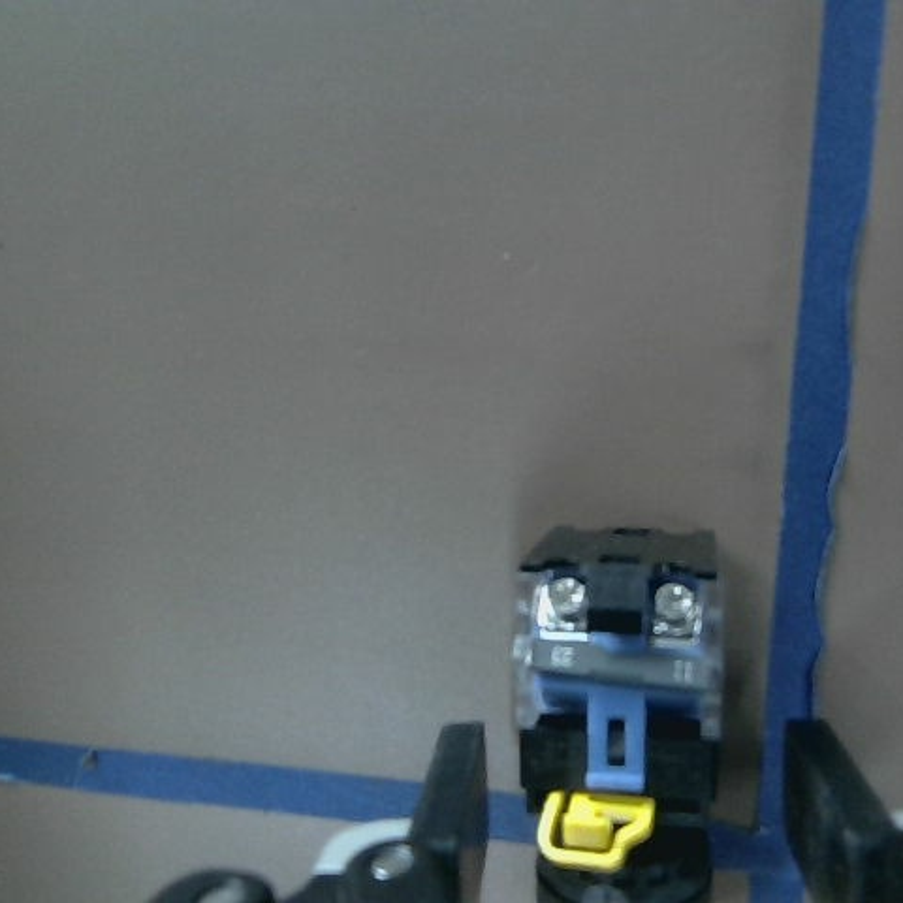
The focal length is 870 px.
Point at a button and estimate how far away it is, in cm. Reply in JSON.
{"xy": [621, 659], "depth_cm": 12.5}
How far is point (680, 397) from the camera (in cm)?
15.4
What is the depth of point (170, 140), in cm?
16.3
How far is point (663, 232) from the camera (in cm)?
15.2
